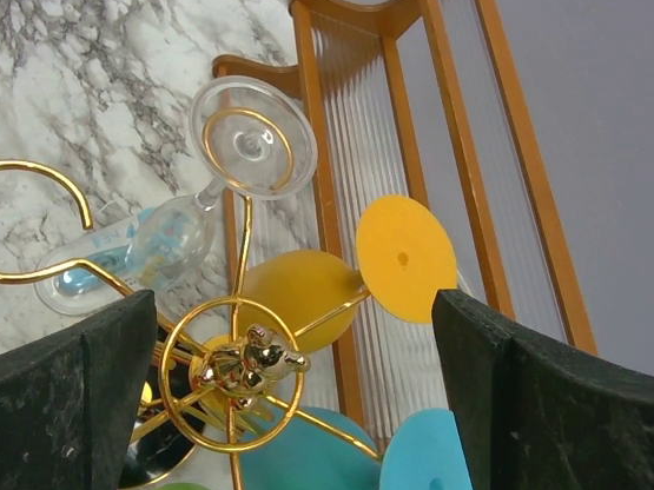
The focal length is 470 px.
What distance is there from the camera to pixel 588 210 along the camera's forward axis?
1.920ft

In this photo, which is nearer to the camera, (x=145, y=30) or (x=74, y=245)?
(x=74, y=245)

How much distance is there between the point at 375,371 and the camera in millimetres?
421

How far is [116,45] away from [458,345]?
575mm

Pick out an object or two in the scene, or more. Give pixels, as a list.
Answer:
- yellow glass (292,291)
- wine glass rack (246,362)

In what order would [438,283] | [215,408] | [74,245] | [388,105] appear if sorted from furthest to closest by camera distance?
[388,105], [74,245], [438,283], [215,408]

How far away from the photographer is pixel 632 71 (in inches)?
19.58

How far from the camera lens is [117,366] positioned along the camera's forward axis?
0.377 ft

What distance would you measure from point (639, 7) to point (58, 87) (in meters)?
0.61

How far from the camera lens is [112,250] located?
45.5 cm

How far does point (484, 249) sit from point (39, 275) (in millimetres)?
266

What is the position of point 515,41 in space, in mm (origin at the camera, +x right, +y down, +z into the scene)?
(230, -248, 564)

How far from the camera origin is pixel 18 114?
0.46 meters

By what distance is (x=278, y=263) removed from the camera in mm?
333

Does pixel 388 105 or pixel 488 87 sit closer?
pixel 488 87

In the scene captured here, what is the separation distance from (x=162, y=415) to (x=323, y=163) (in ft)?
1.02

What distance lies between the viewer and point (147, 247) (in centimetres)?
34.3

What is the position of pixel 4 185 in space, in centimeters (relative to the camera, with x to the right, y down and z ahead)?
(-31.1, -5.7, 43.4)
